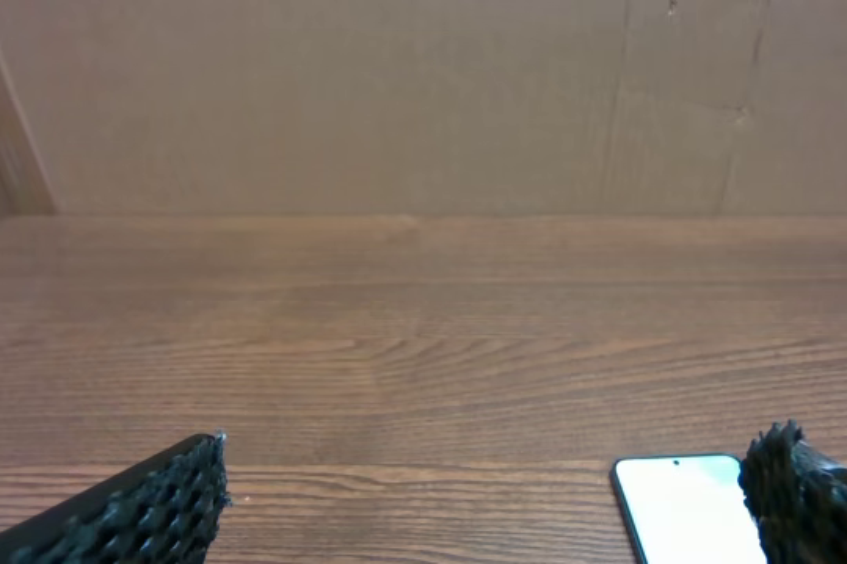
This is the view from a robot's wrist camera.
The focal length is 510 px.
1. Move the end effector until it points at the phone @ [692, 527] — how far in each direction, sideways and vertical?
A. left by 11.6 cm, up by 15.9 cm
B. right by 11.6 cm, up by 15.9 cm
C. right by 11.6 cm, down by 15.9 cm
D. left by 11.6 cm, down by 15.9 cm
C. right by 11.6 cm, down by 15.9 cm
2. I need the approach-axis distance from the fingertips to the phone @ [692, 527].
A. 11.1 cm
B. 6.3 cm
A. 11.1 cm
